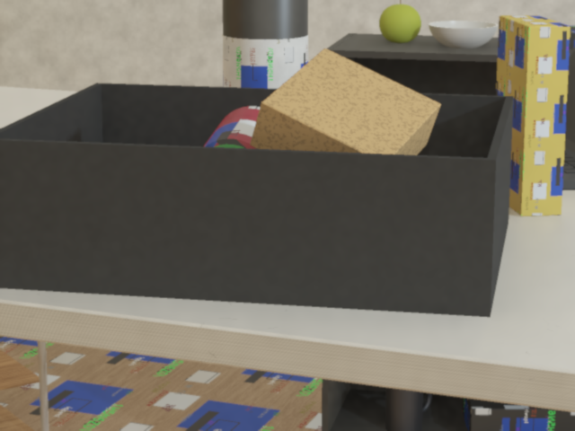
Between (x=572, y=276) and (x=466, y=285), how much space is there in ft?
0.494

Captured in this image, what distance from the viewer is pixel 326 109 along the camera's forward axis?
45.84 inches

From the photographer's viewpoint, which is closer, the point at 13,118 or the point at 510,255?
the point at 510,255

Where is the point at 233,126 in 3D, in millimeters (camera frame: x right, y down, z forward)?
(-47, -78, 1300)

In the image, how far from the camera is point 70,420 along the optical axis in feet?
10.828

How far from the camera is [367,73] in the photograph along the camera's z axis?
4.012 ft

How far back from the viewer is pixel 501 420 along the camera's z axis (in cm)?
268.9

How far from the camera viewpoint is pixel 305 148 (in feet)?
3.781

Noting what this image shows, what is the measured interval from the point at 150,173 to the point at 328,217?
141 millimetres

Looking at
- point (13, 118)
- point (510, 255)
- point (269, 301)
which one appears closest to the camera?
point (269, 301)

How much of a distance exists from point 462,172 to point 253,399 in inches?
94.13

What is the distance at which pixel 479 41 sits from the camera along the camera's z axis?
2569 mm

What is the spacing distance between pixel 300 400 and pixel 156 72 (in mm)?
1723

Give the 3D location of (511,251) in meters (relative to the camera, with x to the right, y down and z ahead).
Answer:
(0.195, 0.032, 1.301)

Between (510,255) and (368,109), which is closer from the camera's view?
(368,109)

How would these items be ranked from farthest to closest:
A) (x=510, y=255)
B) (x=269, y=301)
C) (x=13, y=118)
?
1. (x=13, y=118)
2. (x=510, y=255)
3. (x=269, y=301)

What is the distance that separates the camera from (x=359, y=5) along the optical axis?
4.644 m

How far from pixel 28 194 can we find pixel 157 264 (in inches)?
4.54

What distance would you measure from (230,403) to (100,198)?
2295 millimetres

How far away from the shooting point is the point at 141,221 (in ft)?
3.778

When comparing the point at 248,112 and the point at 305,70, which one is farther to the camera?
the point at 248,112

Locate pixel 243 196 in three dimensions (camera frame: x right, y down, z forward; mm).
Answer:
(-33, -15, 1131)

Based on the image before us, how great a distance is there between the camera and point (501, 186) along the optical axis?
1.210 metres
